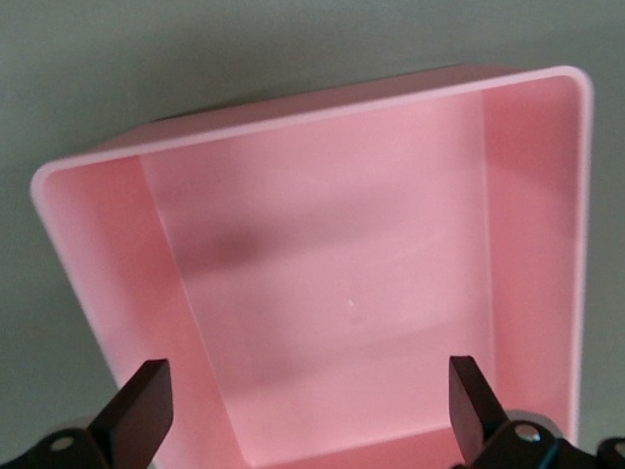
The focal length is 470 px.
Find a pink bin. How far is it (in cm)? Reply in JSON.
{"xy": [305, 249], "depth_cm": 31.6}
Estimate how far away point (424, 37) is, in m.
0.27
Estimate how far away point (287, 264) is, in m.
0.32
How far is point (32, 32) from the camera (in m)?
0.25
